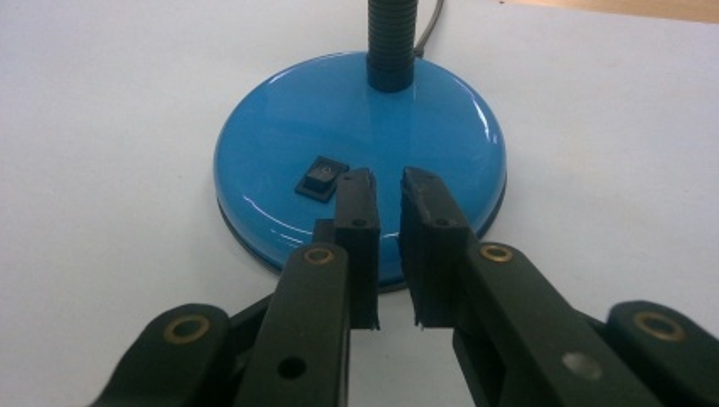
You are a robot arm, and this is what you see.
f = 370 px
**Please tell me the depth of the small black rocker switch at [323, 177] as seen from the camera. Answer in centimetres.**
15.3 cm.

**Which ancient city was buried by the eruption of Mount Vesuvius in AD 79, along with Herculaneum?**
Pompeii was buried by that eruption.

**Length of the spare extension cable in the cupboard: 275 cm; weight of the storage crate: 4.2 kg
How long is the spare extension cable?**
The spare extension cable is 275 cm long.

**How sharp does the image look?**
Slightly soft and a little grainy.

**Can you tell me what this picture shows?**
A black two-fingered gripper is reaching towards a round, glossy blue base with a black switch and a ribbed dark stem, standing on a white surface.

**As seen in the photo, which lies farther from the camera: pixel [199, 282] or pixel [111, 27]?**
Pixel [111, 27].

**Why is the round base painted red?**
The round base is actually blue, not red.

